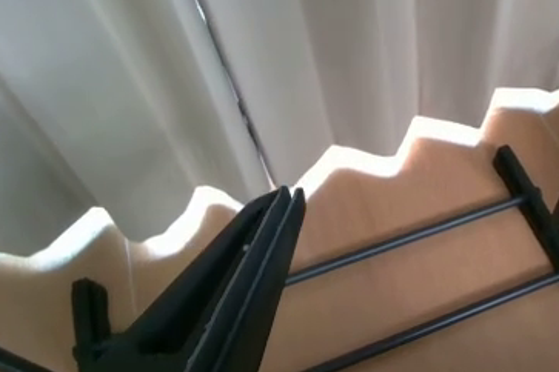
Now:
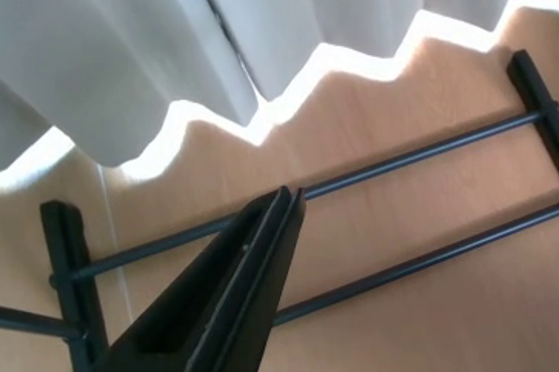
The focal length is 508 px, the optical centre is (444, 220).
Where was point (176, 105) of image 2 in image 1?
[200, 190]
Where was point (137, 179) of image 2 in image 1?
[159, 254]
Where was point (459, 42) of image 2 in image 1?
[450, 139]
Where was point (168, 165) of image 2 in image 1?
[187, 242]
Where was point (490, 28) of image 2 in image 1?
[476, 125]
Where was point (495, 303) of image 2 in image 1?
[488, 369]
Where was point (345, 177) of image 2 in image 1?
[349, 255]
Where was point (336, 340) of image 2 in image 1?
out of view
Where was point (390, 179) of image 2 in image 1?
[390, 257]
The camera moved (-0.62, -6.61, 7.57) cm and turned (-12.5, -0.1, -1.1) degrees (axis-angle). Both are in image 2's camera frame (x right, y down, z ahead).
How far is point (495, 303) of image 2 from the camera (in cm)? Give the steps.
Match in image 1: (488, 369)
Lens distortion: small
Without the rotation = (488, 369) rotated by (12.5, 0.1, 1.1) degrees = (485, 255)
Parallax in y = 255 - 303 = -48 px
Pixels from centre = 255 - 220 = 35 px
Depth = (focal length * move down - pixels from centre * move ahead) / parallax = (508 * (-6.61) - 35 * 7.57) / (-48) = (-3357.88 - 264.95) / (-48) = -3622.83 / (-48) = 75.5 cm
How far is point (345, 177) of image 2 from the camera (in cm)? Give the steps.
Match in image 1: (349, 255)
Lens distortion: small
Without the rotation = (349, 255) rotated by (12.5, 0.1, 1.1) degrees = (349, 142)
Parallax in y = 142 - 177 = -35 px
Pixels from centre = 142 - 220 = -78 px
Depth = (focal length * move down - pixels from centre * move ahead) / parallax = (508 * (-6.61) - (-78) * 7.57) / (-35) = (-3357.88 - (-590.46)) / (-35) = -2767.42 / (-35) = 79.1 cm
